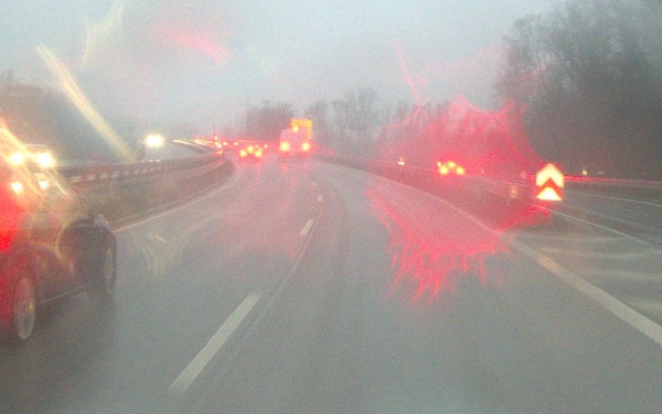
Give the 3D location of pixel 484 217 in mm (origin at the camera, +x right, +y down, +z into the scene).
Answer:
(3302, 209, 21020)

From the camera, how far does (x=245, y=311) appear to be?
32.0 feet

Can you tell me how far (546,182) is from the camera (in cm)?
2077

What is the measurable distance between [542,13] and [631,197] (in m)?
4.15

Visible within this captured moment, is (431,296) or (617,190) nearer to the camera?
(431,296)

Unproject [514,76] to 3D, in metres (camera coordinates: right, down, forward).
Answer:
(3.93, -2.64, 20.77)

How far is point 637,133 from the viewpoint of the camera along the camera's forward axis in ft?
67.0

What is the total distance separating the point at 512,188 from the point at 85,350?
46.2ft

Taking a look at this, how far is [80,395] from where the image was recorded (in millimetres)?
6418

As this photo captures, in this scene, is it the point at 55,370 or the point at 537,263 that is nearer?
the point at 55,370

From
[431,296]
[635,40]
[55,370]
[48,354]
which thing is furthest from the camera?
[635,40]

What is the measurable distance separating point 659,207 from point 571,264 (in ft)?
7.02

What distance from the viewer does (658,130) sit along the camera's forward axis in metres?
20.3

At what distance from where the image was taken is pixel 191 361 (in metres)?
7.33

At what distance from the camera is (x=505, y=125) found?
821 inches

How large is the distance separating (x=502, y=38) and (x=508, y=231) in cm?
392

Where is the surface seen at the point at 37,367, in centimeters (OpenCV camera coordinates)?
(-201, 104, 710)

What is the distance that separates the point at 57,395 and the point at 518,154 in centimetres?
1556

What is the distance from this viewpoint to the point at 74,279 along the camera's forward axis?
920 cm

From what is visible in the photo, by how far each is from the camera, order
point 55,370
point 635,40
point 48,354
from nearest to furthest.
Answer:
point 55,370, point 48,354, point 635,40

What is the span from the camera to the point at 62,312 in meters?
9.00

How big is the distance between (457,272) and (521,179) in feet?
7.69

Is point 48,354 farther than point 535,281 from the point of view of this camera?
No
